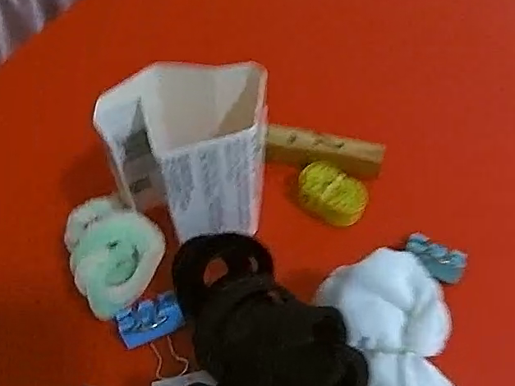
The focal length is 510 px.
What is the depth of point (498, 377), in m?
0.191
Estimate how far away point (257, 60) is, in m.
0.273
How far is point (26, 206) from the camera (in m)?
0.214
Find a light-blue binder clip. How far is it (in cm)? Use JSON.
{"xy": [446, 264], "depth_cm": 20.6}
